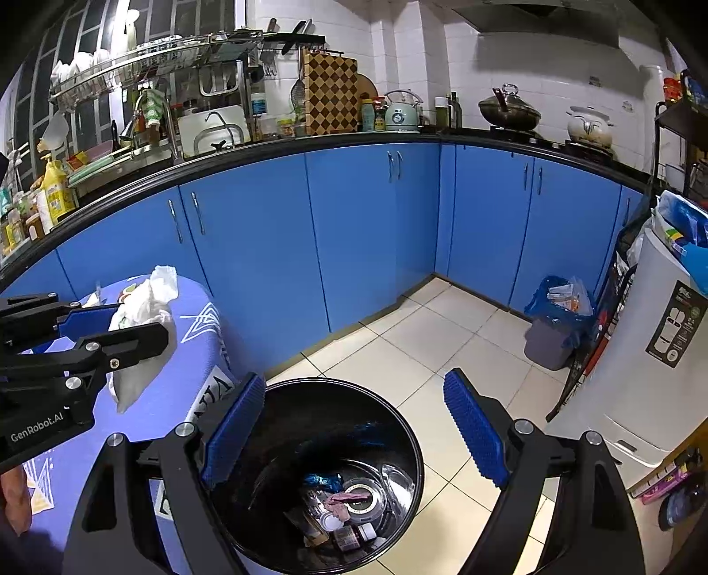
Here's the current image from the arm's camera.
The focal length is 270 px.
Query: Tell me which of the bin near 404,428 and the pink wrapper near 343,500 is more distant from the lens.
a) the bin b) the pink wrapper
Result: b
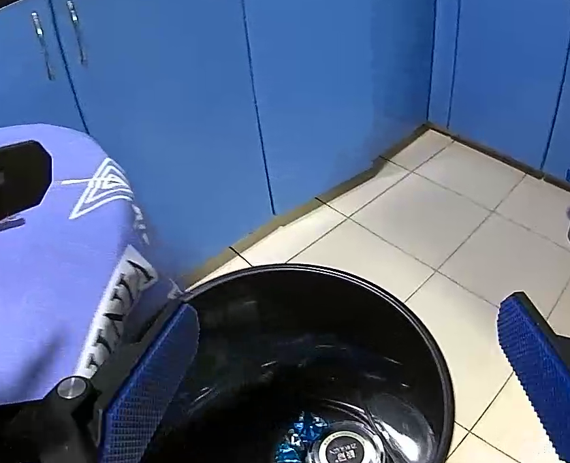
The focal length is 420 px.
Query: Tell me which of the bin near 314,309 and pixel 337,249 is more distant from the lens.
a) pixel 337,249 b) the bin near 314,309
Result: a
